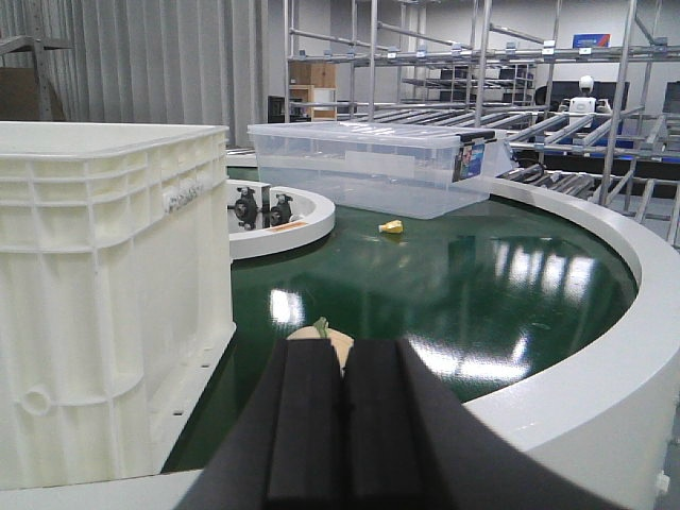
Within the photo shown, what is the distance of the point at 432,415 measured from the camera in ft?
0.286

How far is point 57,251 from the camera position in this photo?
0.281 m

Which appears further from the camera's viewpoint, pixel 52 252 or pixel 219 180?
pixel 219 180

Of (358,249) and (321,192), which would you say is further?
(321,192)

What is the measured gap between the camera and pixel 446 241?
34.16 inches

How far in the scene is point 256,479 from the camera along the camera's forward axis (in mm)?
75

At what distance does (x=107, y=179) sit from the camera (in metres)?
0.295

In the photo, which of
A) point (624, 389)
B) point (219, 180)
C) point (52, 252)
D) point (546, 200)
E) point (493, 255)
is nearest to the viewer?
point (52, 252)

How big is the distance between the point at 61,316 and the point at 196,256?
187 mm

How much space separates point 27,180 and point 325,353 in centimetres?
22.9

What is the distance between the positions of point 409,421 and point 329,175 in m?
1.118

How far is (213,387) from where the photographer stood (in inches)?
18.22

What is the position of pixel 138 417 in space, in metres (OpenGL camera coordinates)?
(-0.125, -0.112, -0.328)

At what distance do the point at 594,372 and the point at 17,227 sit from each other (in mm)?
396

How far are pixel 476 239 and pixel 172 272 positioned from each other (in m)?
0.583

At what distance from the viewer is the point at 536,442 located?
326 millimetres

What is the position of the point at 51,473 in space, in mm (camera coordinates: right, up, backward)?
(-172, -141, -315)

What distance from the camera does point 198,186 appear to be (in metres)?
0.450

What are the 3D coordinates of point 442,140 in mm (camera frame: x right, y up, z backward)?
(192, 181, -988)

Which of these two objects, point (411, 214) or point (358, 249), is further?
point (411, 214)

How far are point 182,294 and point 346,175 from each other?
0.751 m

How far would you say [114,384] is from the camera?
0.312 meters

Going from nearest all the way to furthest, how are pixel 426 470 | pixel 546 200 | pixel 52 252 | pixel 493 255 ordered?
pixel 426 470, pixel 52 252, pixel 493 255, pixel 546 200
